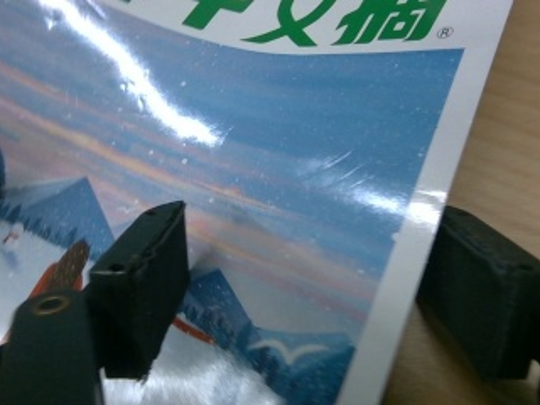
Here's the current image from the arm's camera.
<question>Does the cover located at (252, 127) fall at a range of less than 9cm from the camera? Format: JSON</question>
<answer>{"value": false}</answer>
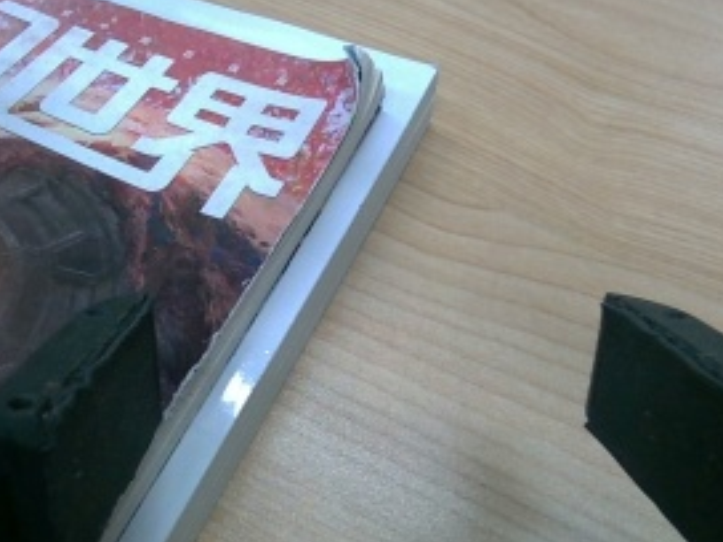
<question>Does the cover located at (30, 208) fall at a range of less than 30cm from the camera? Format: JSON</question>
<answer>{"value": true}</answer>
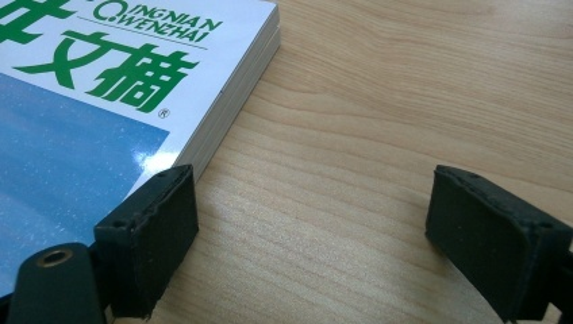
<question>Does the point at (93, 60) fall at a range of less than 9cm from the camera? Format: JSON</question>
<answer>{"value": false}</answer>
